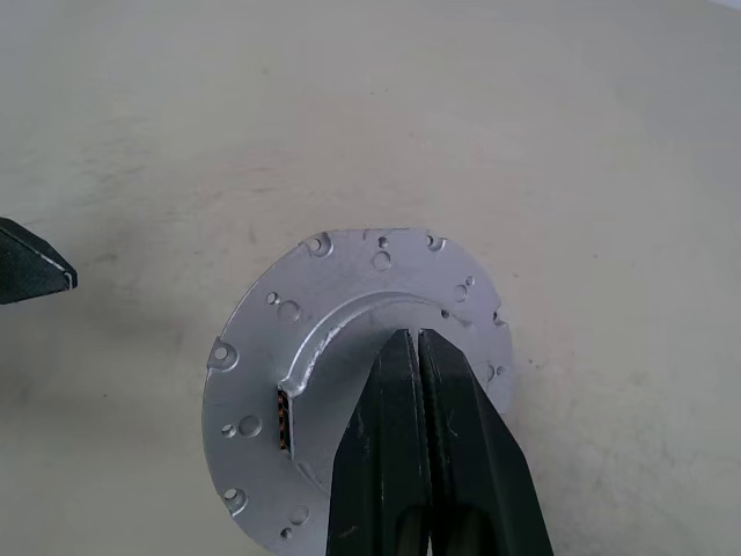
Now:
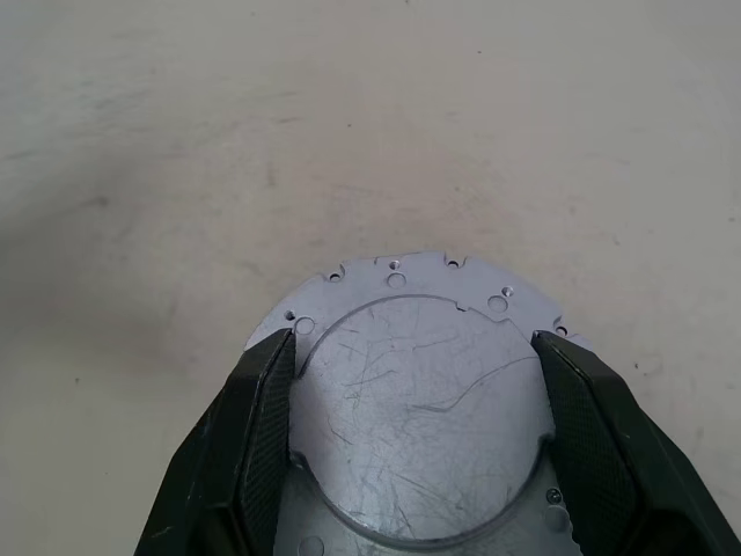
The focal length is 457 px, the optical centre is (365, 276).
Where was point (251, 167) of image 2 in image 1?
[235, 227]
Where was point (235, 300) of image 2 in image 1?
hidden
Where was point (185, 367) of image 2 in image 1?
[193, 383]
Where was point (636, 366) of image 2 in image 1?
[530, 361]
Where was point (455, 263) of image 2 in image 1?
moved
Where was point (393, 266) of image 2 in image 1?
moved
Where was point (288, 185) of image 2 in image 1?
[266, 241]
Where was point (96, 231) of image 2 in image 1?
[109, 281]
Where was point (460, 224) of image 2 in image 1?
hidden
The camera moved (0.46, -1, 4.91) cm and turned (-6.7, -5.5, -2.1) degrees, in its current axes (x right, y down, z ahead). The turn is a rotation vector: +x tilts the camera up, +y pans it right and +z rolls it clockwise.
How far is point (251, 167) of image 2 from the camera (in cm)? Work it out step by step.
In image 1: (235, 227)
Lens distortion: small
Without the rotation = (235, 227) rotated by (6.7, 5.5, 2.1) degrees = (282, 170)
Shift in x = 282 - 251 = 31 px
Pixels from centre = 282 - 365 = -83 px
Depth = (focal length × move right - pixels from centre × move ahead) / shift = (457 × 0.46 - (-83) × 4.91) / 31 = (210.22 - (-407.53)) / 31 = 617.75 / 31 = 19.9 cm
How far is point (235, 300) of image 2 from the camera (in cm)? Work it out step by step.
In image 1: hidden, so can't triangulate
Estimated depth ≈ 15.8 cm
